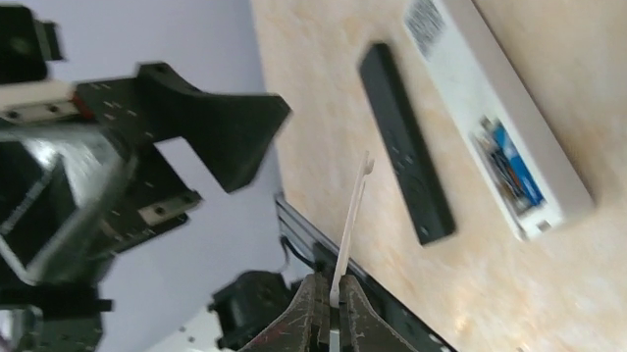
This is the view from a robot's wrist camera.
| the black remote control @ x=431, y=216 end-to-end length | 0.147 m. |
